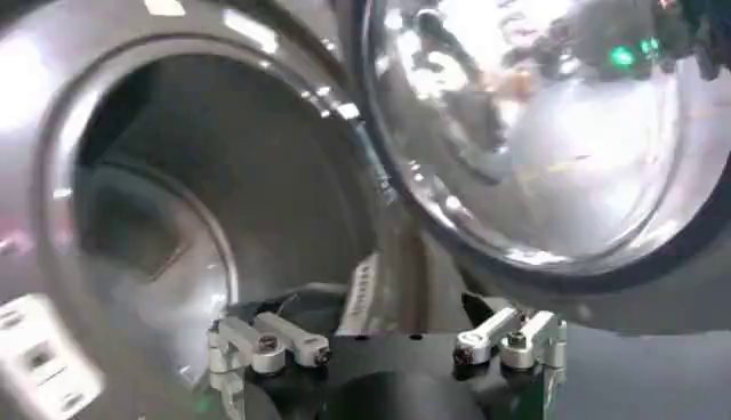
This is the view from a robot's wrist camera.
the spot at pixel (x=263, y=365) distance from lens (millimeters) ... 134
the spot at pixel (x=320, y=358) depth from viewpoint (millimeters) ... 135
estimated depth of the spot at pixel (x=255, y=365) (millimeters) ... 135
